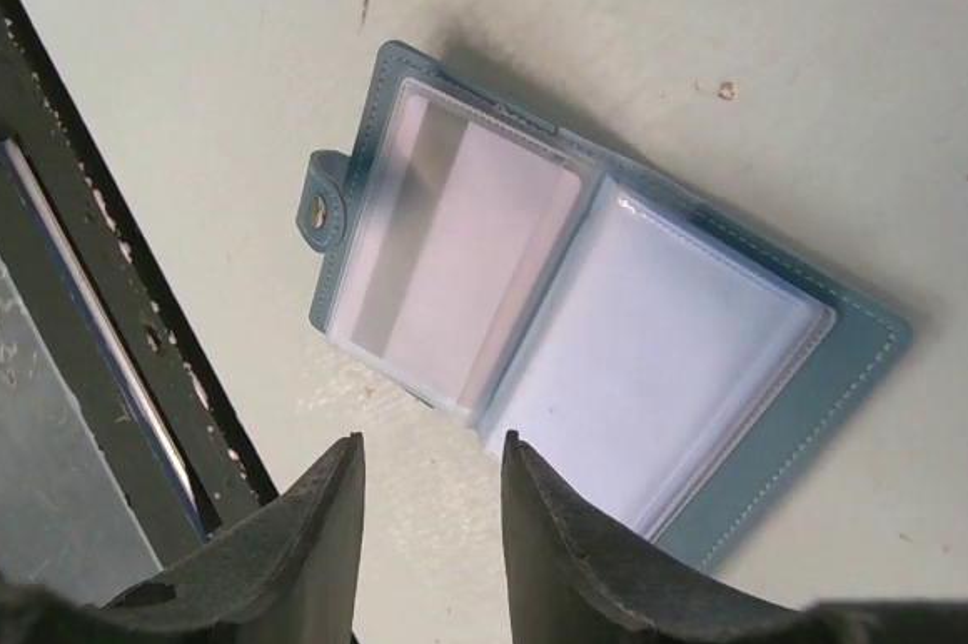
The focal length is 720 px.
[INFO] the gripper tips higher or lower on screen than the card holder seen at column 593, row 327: lower
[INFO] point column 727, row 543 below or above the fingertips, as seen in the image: below
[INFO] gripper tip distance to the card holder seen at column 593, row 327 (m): 0.072
